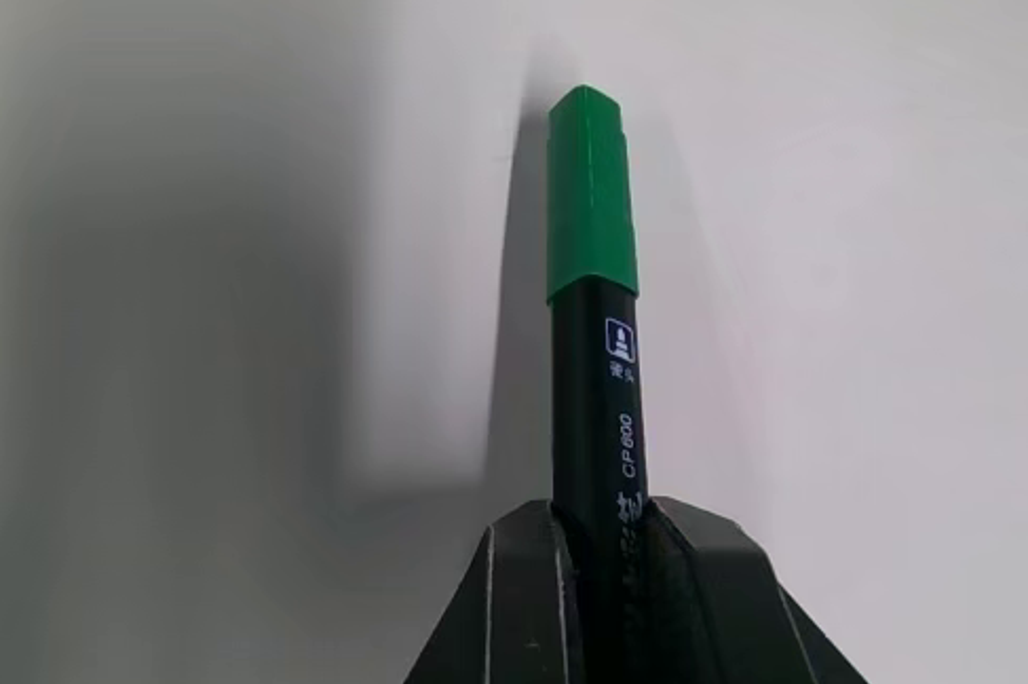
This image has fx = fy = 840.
Along the viewing direction, how far away is the cap seen at <589, 193>?
A. 107 millimetres
B. 52 millimetres
A
Q: distance between the cap seen at <589, 193> and the marker seen at <611, 490>?
A. 86 millimetres
B. 29 millimetres
C. 60 millimetres
D. 41 millimetres
D
How far back from the lens is the marker seen at <611, 490>?
A. 91 millimetres
B. 10 millimetres
C. 21 millimetres
D. 43 millimetres
A
Quick one: is the cap seen at <589, 193> under 21 millimetres wide?
A. Yes
B. No
A
